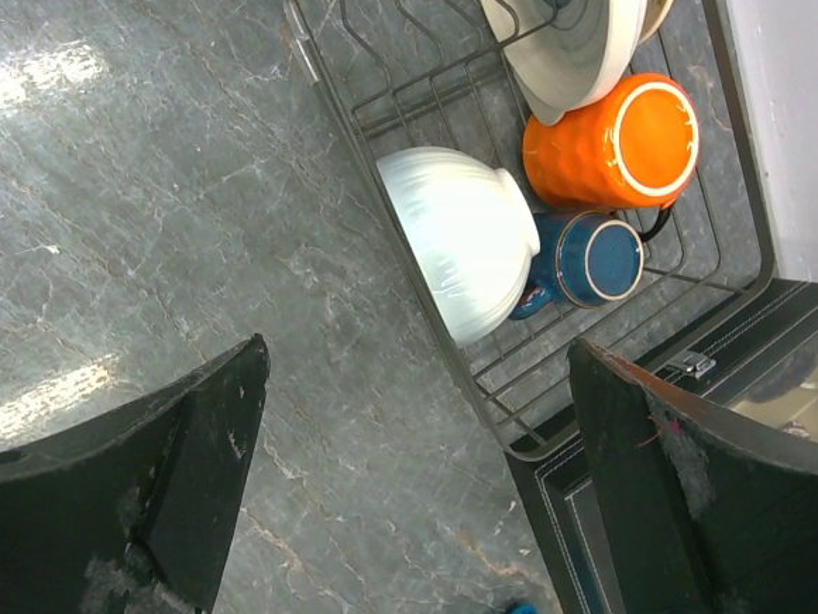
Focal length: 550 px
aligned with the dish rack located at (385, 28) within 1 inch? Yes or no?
No
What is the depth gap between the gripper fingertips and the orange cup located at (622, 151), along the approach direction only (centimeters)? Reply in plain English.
Looking down the gripper's axis, the fingertips are behind the orange cup located at (622, 151) by 19 centimeters.
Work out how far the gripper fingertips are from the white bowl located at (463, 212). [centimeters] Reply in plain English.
The white bowl located at (463, 212) is located 14 centimeters from the end effector's fingertips.
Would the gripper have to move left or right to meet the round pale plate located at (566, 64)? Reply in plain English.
To center on the round pale plate located at (566, 64), the arm must translate right.
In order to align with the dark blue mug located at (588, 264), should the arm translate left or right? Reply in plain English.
To grasp the dark blue mug located at (588, 264), the jaws have to slide right.
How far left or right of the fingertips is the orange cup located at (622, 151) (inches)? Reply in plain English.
The side-to-side move that centers the gripper on the orange cup located at (622, 151) is 5 inches to the right.
